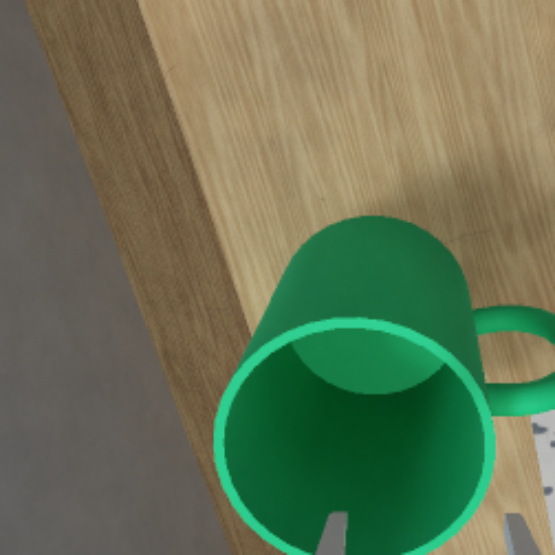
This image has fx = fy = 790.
How much extra distance from the camera does the spot at pixel x=146, y=390 have compared with the mug at pixel x=375, y=397, in cm? Use a full sentence. -> From the viewpoint, the spot at pixel x=146, y=390 is farther than the mug at pixel x=375, y=397 by approximately 70.7 centimetres.
What is the distance between the camera and the spot at pixel x=20, y=60, in cm? Use a full sentence. -> The distance between the lens and the spot at pixel x=20, y=60 is 93.1 centimetres.
Along the viewing direction, how far away is the spot at pixel x=545, y=221, in cm? Use a full sentence. -> The distance between the lens and the spot at pixel x=545, y=221 is 30.6 centimetres.
Tell me the distance from the viewpoint to the spot at pixel x=518, y=318. Use cm. Use a full sentence. -> Measured from the camera, the spot at pixel x=518, y=318 is 28.8 centimetres away.
How far does the camera sit from the spot at pixel x=529, y=25, in cm? Use a full sentence. -> The depth of the spot at pixel x=529, y=25 is 28.2 centimetres.
